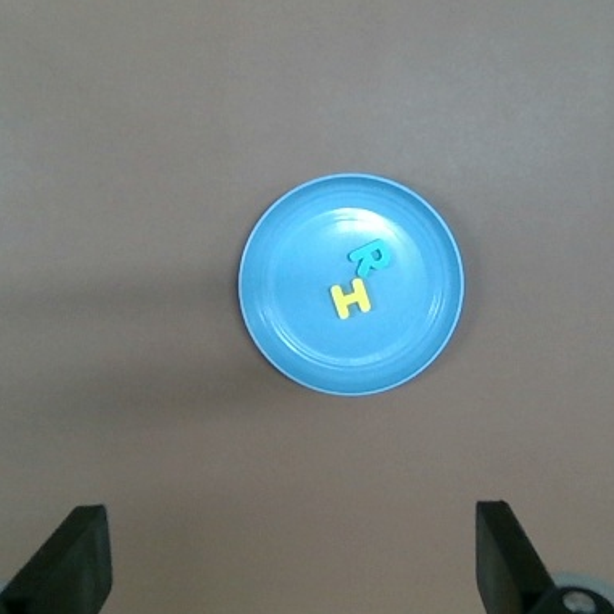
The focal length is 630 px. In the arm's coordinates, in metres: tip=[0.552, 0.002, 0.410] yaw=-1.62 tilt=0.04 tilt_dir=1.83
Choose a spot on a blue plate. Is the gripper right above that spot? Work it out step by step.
Blue plate: pixel (352, 274)
Spot straight below the gripper: (337, 293)
Error right in the image ≈ 0.013 m
Error up in the image ≈ 0.017 m
Image right, in the arm's axes = (cos(yaw), sin(yaw)) = (cos(-1.62), sin(-1.62)) = (-0.049, -0.999)
Image up, in the arm's axes = (-sin(yaw), cos(yaw)) = (0.999, -0.049)
Move = error right × image right + error up × image up = 0.013 × (-0.049, -0.999) + 0.017 × (0.999, -0.049) = (0.016, -0.014) m
New position = tip + move = (0.552, 0.002) + (0.016, -0.014) = (0.568, -0.012) m
Length of the move = √(0.016² + (-0.014)²) = 0.021 m
Lined up (within 0.02 m)? 0.021 ≥ 0.02, so no
